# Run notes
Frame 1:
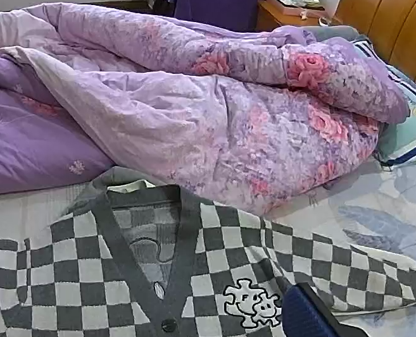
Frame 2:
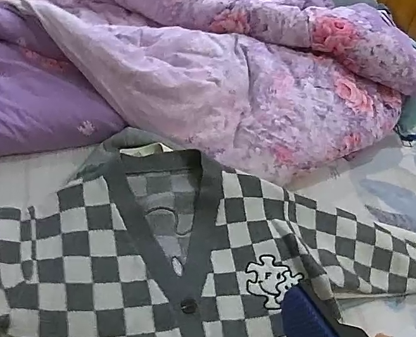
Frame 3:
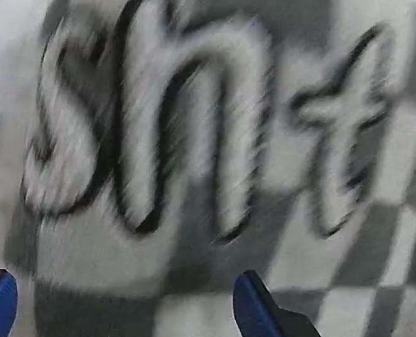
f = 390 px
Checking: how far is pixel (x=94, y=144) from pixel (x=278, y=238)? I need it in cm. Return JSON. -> {"value_cm": 7.7}
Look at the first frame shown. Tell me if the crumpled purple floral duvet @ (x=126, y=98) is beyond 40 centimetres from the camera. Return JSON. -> {"value": true}
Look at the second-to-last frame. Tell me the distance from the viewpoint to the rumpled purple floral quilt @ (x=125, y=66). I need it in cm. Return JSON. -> {"value_cm": 79.4}
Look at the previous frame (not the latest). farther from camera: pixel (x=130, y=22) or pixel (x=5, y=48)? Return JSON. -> {"value": "pixel (x=130, y=22)"}
